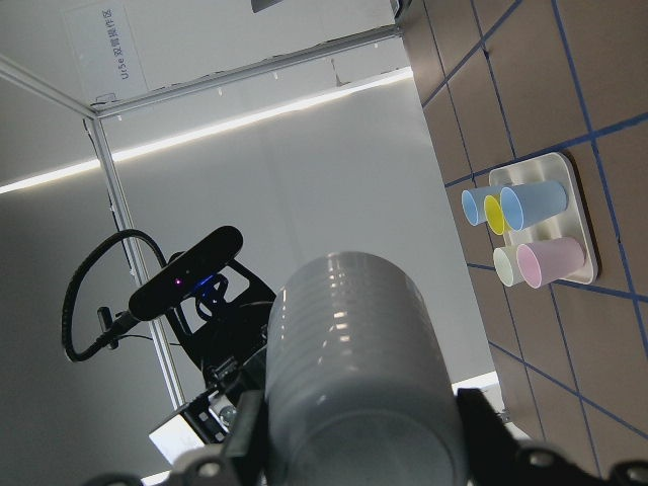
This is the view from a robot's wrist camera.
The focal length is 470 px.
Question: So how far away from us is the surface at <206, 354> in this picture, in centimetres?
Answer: approx. 29.4 centimetres

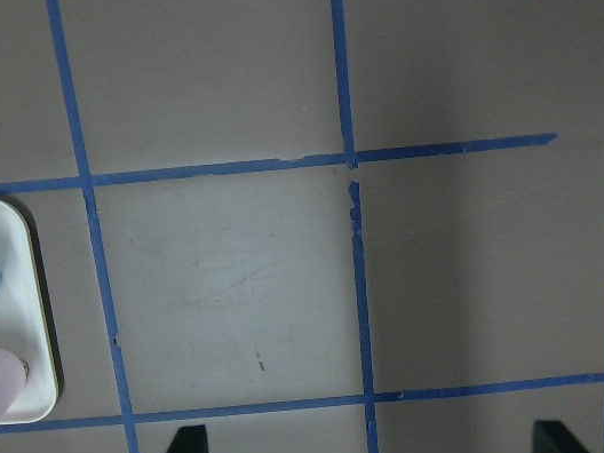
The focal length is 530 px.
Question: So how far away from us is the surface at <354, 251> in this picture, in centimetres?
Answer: approx. 49.4 centimetres

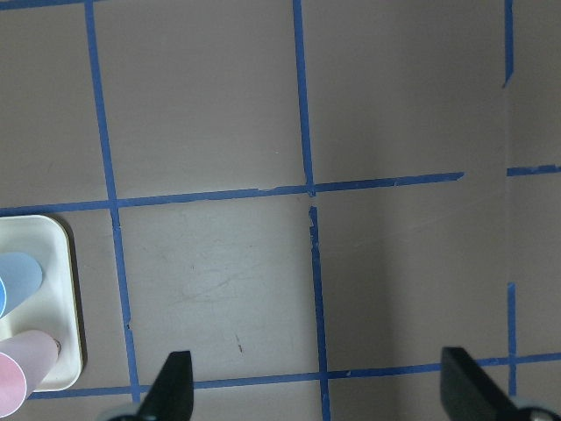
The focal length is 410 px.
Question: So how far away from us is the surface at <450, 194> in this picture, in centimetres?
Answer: approx. 49.4 centimetres

